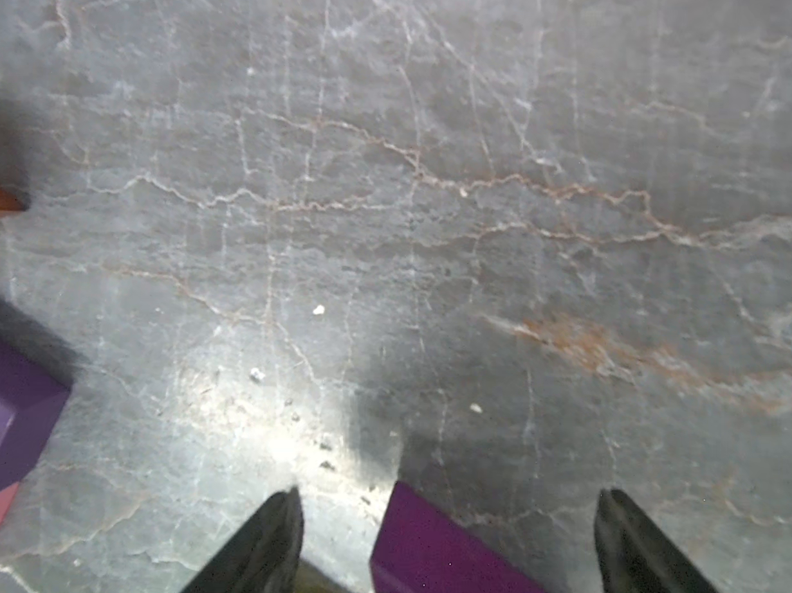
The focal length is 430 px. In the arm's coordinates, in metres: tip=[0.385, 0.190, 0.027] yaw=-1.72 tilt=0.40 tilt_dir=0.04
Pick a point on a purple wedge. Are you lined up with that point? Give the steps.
Purple wedge: pixel (459, 571)
Spot straight below the gripper: (457, 468)
Gap right in the picture ≈ 0.001 m
Gap up in the picture ≈ -0.016 m
Picture right, in the arm's axes = (cos(yaw), sin(yaw)) = (cos(-1.72), sin(-1.72)) = (-0.149, -0.989)
Picture up, in the arm's axes = (-sin(yaw), cos(yaw)) = (0.989, -0.149)
Move = gap right · picture right + gap up · picture up = 0.001 · (-0.149, -0.989) + (-0.016) · (0.989, -0.149) = (-0.016, 0.001) m
Goal = tip + move = (0.385, 0.190) + (-0.016, 0.001) = (0.369, 0.191) m
Distance to move = √((-0.016)² + 0.001²) = 0.016 m
Lined up (within 0.02 m)? 0.016 < 0.02, so yes
